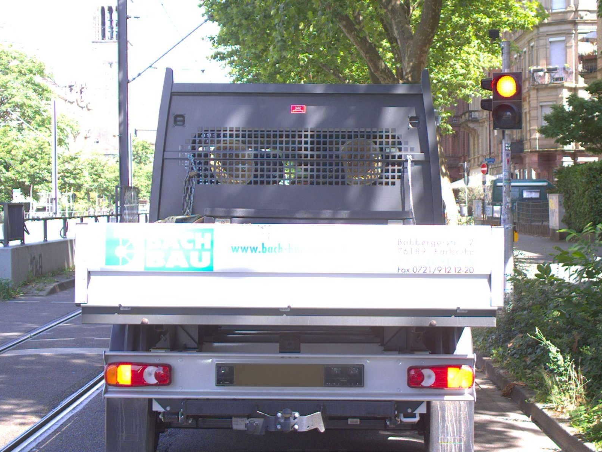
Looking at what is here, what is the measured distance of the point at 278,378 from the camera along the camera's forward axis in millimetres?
6685

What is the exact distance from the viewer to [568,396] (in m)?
8.89

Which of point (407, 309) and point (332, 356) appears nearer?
point (407, 309)

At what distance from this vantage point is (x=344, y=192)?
8630mm

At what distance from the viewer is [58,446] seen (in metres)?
8.04

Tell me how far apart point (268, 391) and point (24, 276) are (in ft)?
49.2

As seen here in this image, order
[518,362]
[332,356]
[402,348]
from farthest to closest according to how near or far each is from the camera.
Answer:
1. [518,362]
2. [332,356]
3. [402,348]

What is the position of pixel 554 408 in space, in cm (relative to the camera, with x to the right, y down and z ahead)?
(178, 127, 902)

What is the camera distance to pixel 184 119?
866 cm

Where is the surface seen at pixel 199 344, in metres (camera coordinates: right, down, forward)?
(-0.54, 0.63, 6.92)

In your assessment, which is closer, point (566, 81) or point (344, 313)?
point (344, 313)

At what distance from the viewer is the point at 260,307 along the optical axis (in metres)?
6.23

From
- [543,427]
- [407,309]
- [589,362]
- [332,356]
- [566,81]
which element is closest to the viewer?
[407,309]

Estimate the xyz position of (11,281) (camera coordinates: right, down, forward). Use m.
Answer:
(-4.54, 0.87, 20.26)

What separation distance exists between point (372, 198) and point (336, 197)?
24cm

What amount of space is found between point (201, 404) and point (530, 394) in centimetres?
379

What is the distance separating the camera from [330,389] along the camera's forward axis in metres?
6.64

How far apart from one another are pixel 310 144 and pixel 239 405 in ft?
8.17

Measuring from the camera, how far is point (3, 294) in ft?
65.0

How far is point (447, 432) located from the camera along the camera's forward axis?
695cm

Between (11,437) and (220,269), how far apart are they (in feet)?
9.21

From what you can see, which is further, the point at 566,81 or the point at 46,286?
the point at 566,81

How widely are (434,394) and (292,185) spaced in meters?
2.44
